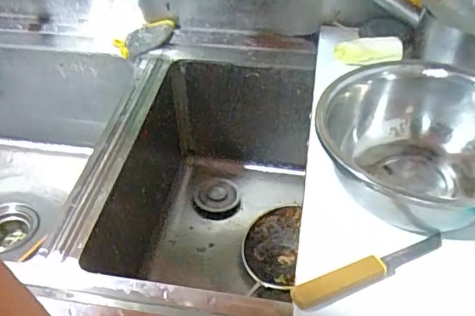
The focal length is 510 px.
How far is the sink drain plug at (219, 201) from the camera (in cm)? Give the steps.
Endpoints: (192, 200), (241, 201)
Real size ≈ 9.1 cm
Apparent size = √((241 − 192)² + (201 − 200)²) = 49 px
Distance from the camera = focal length × real size ÷ apparent size = 510 × 9.1 ÷ 49 = 94.7 cm
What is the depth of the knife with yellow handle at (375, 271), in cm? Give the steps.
Endpoints: (293, 303), (441, 242)
Real size ≈ 15.9 cm
Apparent size = √((441 − 293)² + (303 − 242)²) = 160 px
Distance from the camera = focal length × real size ÷ apparent size = 510 × 15.9 ÷ 160 = 50.7 cm
